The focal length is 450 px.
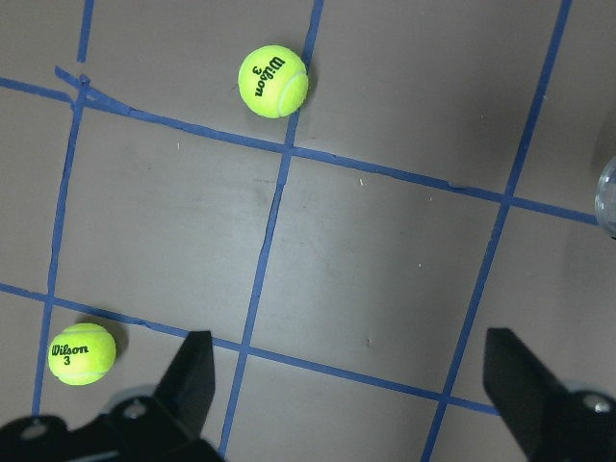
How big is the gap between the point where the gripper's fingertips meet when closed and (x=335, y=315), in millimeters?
356

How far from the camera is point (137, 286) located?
20.45 inches

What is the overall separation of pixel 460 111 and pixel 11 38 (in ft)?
1.585

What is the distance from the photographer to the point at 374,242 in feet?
1.616

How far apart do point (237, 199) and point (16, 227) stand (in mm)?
261

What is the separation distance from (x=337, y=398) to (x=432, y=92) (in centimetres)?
35.8

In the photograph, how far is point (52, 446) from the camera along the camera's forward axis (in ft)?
0.294

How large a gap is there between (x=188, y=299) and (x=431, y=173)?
12.07 inches

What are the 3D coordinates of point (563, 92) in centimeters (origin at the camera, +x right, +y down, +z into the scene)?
(25.0, -13.8, 45.3)

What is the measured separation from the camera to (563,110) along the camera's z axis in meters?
0.456

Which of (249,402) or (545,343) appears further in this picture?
(249,402)

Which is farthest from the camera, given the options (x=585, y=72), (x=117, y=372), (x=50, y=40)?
(x=117, y=372)

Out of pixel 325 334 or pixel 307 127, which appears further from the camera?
pixel 325 334

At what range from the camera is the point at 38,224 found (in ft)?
1.686

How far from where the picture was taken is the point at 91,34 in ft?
1.552

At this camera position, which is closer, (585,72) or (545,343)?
(585,72)

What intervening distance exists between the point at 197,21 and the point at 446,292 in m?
0.390

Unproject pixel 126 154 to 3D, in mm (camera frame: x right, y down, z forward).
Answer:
(-208, -82, 493)

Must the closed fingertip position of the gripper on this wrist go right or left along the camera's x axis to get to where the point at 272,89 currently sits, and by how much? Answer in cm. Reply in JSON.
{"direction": "left", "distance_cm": 5.1}

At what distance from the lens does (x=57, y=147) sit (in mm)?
497

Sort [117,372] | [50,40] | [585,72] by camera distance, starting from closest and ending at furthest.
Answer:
[585,72], [50,40], [117,372]

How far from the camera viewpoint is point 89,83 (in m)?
0.482

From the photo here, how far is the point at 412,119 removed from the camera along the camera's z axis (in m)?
0.467

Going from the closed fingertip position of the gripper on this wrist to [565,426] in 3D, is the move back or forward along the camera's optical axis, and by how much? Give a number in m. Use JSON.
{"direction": "back", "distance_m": 0.067}

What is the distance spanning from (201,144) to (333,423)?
356 mm

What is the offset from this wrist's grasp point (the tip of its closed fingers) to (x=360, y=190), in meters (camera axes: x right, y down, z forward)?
(0.036, -0.081, 0.324)

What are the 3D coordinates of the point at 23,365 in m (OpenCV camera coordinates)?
(-0.358, 0.166, 0.548)
